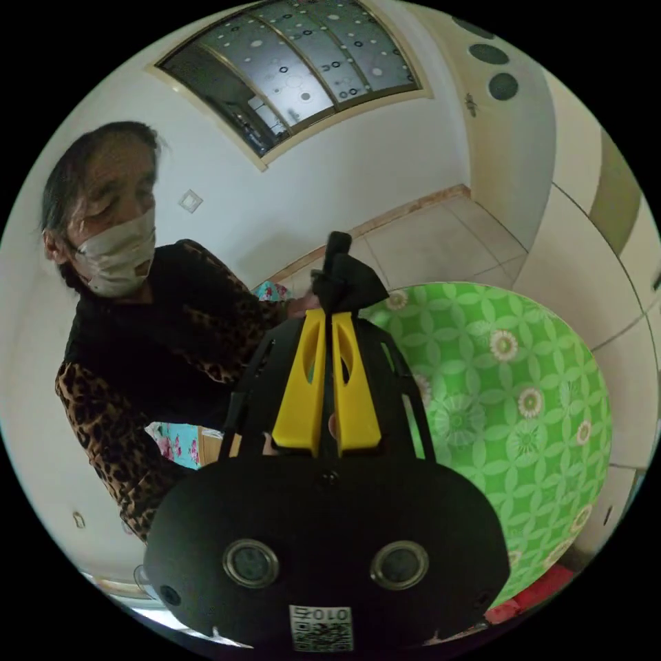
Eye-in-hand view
Give me the range from the camera to the spot at [222, 232]. Answer in meters. Return JSON.
Answer:
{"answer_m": 1.46}
Range to the spot at [383, 237], in meters? Return JSON.
Answer:
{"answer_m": 1.66}
The spot at [228, 239] — depth, in meters? Return JSON.
Answer:
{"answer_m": 1.54}
What's the z-distance of the spot at [246, 484] from the camera, in meters? Return JSON.
Answer:
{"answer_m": 0.04}
distance the spot at [385, 169] and the spot at [222, 232]
Answer in meters. Return JSON.
Answer:
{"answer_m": 1.54}
Estimate the camera's range to the spot at [385, 169]. Answer in meters. Return JSON.
Answer:
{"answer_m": 1.19}
I'd like the distance from the camera to the spot at [289, 277]. Answer in meters. Return JSON.
Answer:
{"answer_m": 2.07}
What's the z-distance of the spot at [429, 192] from the camera, in meters? Return JSON.
Answer:
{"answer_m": 1.41}
